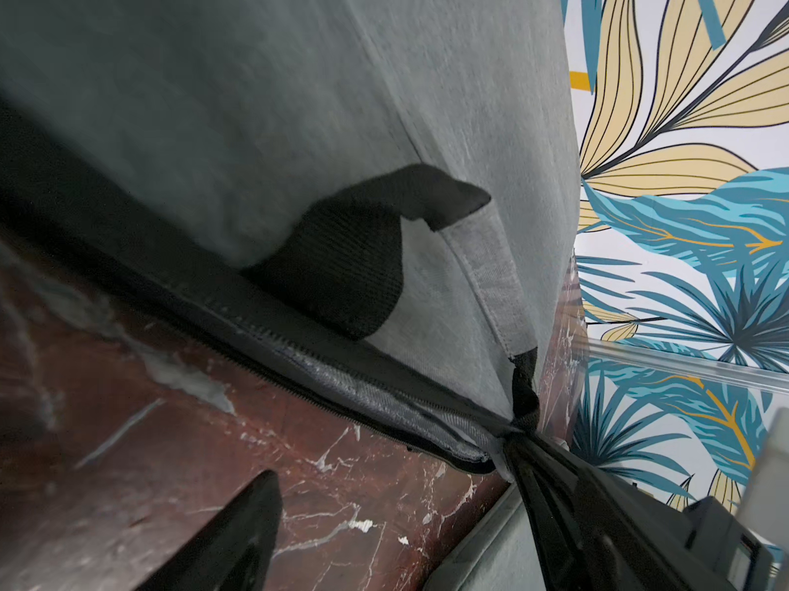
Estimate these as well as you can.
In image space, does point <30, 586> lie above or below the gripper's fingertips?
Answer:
below
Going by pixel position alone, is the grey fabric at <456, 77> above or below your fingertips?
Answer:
above
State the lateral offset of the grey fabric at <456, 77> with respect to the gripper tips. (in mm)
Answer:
right 13 millimetres
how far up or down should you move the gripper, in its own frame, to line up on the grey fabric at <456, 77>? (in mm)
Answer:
up 103 millimetres
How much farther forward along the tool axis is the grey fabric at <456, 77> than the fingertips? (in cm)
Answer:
11.1 centimetres
